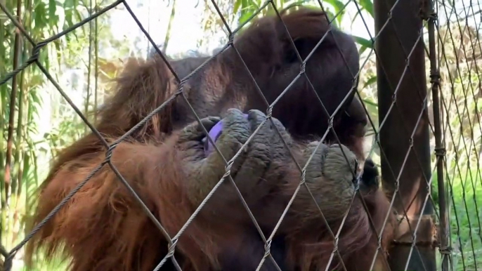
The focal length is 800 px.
(1) The purple plastic object at [215, 135] — depth? (in meters)
Solution: 1.024 meters
